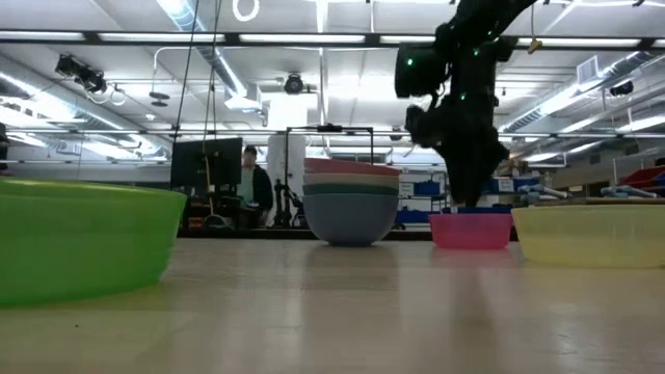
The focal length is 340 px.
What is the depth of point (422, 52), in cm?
45.5
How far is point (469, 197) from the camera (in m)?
0.455
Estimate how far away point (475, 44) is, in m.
0.439
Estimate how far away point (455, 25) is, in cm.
42.9
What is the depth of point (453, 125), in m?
0.368
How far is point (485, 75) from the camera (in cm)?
42.9
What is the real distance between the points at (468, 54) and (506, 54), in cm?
5.4
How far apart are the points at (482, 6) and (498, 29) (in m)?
0.055
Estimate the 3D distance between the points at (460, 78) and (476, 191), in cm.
14.9
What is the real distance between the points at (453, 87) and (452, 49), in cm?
5.4
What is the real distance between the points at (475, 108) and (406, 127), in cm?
8.9
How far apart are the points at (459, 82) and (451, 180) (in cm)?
12.8
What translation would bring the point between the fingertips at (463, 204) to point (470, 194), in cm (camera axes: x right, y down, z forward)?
1.3, -1.2, 1.3
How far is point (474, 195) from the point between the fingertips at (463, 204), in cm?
2.2
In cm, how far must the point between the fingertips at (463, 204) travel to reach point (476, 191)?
2.7
